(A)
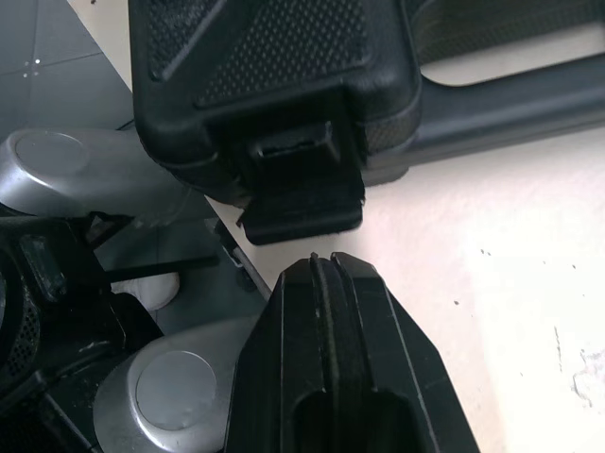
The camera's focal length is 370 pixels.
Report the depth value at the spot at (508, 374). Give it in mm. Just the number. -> 124
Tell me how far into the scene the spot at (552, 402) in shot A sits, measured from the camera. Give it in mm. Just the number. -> 120
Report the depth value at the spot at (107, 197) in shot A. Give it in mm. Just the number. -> 359
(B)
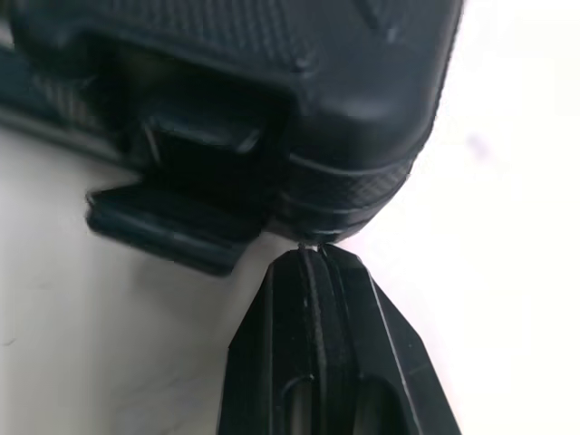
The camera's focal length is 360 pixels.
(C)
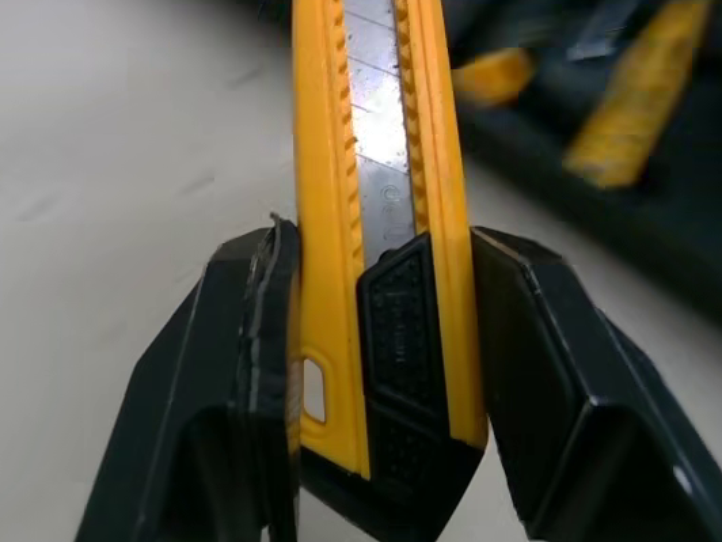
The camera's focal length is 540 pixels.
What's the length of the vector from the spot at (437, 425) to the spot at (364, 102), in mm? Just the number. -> 60
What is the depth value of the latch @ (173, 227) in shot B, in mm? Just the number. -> 63
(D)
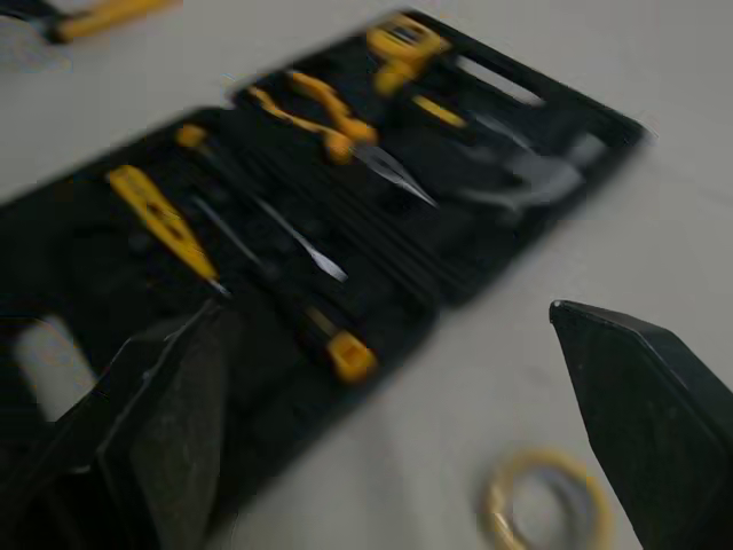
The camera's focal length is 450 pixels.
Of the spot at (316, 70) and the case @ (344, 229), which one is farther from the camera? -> spot at (316, 70)
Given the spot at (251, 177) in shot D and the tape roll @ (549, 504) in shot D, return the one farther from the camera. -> spot at (251, 177) in shot D
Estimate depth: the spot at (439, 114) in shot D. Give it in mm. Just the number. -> 321
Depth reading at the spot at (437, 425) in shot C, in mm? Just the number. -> 80
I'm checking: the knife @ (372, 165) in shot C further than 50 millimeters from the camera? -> Yes.
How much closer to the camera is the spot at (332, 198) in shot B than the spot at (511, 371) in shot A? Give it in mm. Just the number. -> 63
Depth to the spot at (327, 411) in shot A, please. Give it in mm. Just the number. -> 57
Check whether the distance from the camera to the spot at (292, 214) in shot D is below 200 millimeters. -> No.
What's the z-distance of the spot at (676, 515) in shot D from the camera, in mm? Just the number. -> 62
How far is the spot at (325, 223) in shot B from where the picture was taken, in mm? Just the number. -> 68
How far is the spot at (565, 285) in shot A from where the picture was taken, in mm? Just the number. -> 125
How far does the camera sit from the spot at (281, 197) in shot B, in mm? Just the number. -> 63
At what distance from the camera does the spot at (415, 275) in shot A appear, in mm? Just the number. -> 136
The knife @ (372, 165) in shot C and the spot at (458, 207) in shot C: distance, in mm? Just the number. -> 17
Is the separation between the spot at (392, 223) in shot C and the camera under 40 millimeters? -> No.
